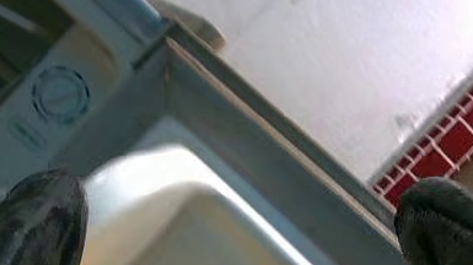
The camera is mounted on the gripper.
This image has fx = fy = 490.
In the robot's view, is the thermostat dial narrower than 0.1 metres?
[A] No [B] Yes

[B] Yes

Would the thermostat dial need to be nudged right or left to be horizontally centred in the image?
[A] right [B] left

[A] right

